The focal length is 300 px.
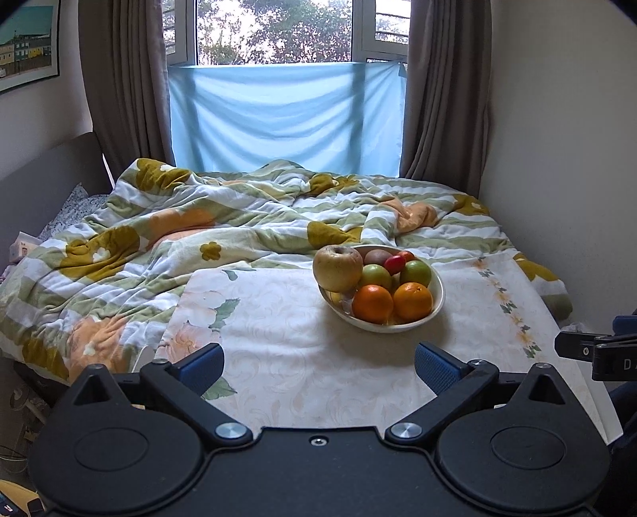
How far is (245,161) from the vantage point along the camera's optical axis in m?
1.537

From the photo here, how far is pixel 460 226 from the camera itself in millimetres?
1005

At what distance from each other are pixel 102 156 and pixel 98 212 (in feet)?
2.120

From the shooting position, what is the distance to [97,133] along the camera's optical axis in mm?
1138

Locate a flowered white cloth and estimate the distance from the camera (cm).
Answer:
[298,350], 38.0 cm

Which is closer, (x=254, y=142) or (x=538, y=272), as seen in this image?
(x=538, y=272)

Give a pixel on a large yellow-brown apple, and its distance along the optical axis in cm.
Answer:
(337, 268), 39.1 cm

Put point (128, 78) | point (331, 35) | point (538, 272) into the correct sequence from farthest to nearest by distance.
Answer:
point (331, 35), point (128, 78), point (538, 272)

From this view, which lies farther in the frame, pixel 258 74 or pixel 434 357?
pixel 258 74

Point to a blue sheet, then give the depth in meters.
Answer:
[278,115], 1.399 meters

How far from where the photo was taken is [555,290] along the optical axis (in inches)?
23.58

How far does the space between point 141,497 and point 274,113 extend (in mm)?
1647

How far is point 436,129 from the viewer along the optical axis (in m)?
1.275

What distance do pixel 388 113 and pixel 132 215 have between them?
1351 mm

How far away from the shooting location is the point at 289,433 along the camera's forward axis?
62 mm

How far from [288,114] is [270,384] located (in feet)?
4.777

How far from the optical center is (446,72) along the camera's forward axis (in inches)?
42.06

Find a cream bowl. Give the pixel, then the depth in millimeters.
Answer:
(437, 302), 416 millimeters

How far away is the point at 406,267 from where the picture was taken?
441 millimetres

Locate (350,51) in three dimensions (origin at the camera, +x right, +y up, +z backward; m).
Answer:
(0.161, 1.180, -1.213)

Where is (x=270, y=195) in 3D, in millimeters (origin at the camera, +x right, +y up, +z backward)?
(-193, 327, -1135)
